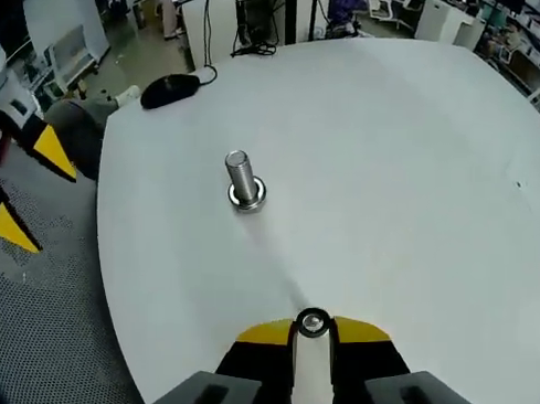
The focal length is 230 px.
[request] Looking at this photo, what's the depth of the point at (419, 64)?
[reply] 0.38m
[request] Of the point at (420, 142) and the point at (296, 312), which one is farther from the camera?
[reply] the point at (420, 142)
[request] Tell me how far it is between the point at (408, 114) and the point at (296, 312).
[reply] 0.32m
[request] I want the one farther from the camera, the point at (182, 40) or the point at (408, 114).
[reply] the point at (182, 40)
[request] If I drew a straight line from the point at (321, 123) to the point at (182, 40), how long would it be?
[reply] 3.02m
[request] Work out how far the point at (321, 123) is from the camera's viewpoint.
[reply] 0.29m
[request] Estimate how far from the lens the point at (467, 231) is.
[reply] 0.19m
